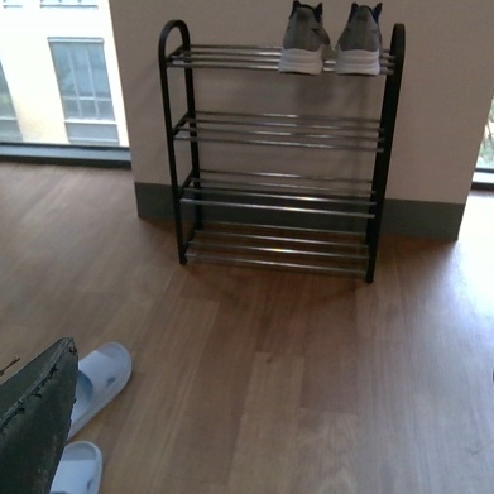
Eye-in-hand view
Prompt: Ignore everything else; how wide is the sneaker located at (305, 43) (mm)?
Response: 95 millimetres

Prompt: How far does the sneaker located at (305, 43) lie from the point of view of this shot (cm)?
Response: 96.1 centimetres

